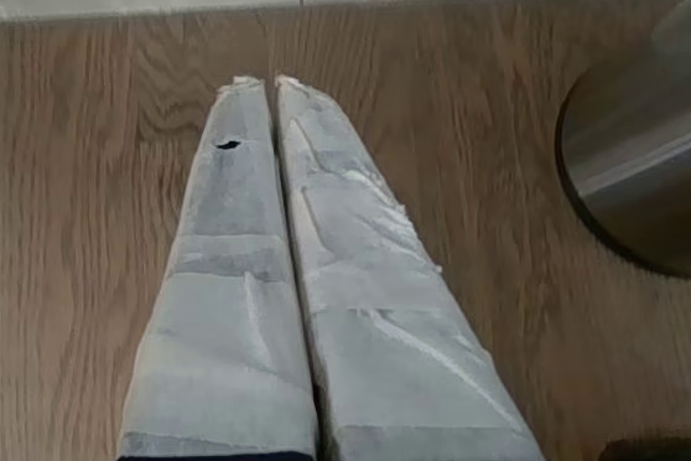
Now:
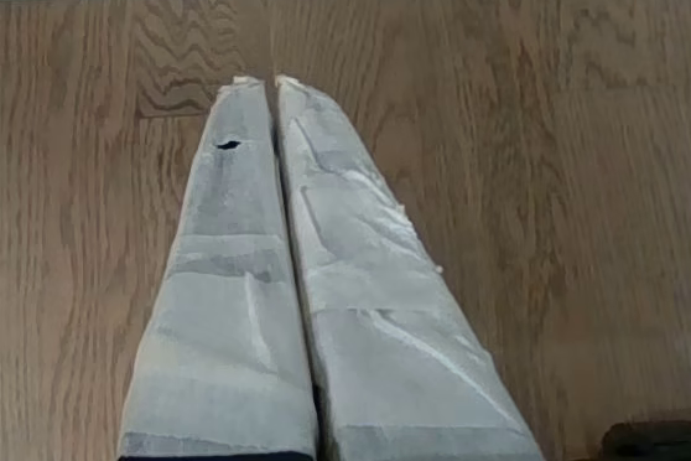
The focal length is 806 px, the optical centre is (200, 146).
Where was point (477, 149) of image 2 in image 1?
[472, 172]
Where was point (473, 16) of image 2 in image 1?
[467, 42]
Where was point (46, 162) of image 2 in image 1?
[48, 184]
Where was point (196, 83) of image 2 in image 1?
[195, 107]
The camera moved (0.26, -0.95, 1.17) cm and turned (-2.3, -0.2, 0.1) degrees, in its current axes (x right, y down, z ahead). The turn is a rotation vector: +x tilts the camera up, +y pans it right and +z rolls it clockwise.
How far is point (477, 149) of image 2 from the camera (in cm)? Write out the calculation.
Same point in image 1: (472, 172)
Lens distortion: small
With the camera's turn undone = (472, 172) rotated by (2.3, 0.2, -0.1) degrees = (475, 139)
Parallax in y = 139 - 149 = -10 px
Pixels from centre = 139 - 146 = -7 px
Depth = (focal length × move down - pixels from centre × move ahead) / parallax = (806 × (-0.95) - (-7) × 1.17) / (-10) = (-765.7 - (-8.19)) / (-10) = -757.51 / (-10) = 75.8 cm
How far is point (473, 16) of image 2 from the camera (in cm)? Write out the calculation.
Same point in image 1: (467, 42)
Lens distortion: small
With the camera's turn undone = (467, 42) rotated by (2.3, 0.2, -0.1) degrees = (472, 8)
Parallax in y = 8 - 16 = -8 px, too small to triangulate
Estimated depth ≈ 78.0 cm
